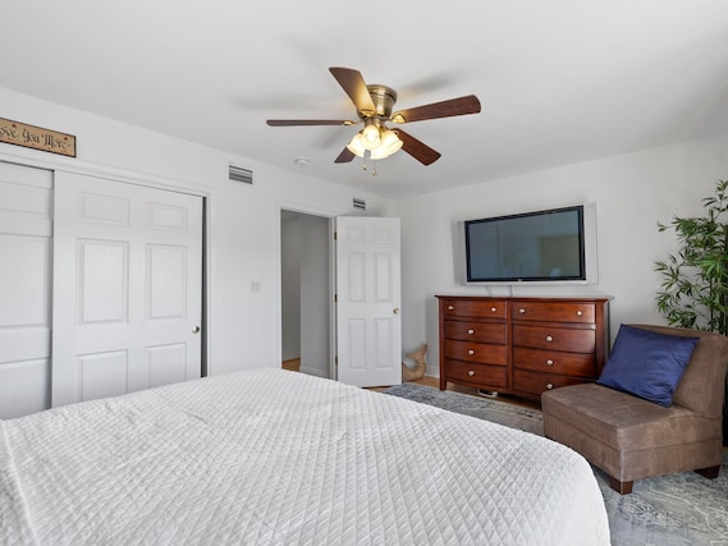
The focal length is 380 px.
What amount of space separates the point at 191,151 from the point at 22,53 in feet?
3.93

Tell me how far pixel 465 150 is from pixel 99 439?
3.03 metres

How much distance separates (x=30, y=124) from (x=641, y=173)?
4.48 meters

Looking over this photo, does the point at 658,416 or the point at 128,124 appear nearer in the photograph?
the point at 658,416

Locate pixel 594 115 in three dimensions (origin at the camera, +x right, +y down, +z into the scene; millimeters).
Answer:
(1567, -1069, 2531)

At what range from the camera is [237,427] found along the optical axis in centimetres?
138

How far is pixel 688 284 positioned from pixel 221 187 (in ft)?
12.5

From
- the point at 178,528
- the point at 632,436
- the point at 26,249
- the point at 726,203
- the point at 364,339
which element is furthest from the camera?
the point at 364,339

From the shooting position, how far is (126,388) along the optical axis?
2.74 metres

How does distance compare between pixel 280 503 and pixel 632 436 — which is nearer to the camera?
pixel 280 503

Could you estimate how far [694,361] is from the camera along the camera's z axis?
7.42ft

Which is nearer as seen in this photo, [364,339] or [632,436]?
[632,436]

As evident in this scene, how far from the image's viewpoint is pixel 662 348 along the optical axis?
92.9 inches

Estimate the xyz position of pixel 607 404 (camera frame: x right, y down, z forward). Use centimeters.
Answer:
(148, 80, 226)

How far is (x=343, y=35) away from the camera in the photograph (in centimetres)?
175

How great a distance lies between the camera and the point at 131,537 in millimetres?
801

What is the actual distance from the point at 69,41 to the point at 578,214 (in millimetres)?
3677

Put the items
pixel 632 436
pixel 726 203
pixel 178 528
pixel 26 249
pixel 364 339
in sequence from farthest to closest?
1. pixel 364 339
2. pixel 726 203
3. pixel 26 249
4. pixel 632 436
5. pixel 178 528

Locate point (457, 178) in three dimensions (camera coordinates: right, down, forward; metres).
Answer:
(1.01, -1.02, 4.06)

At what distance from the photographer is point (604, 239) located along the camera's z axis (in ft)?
11.3

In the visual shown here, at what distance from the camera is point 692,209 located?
298 centimetres

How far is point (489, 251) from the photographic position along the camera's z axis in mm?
3977

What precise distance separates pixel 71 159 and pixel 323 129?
5.35ft
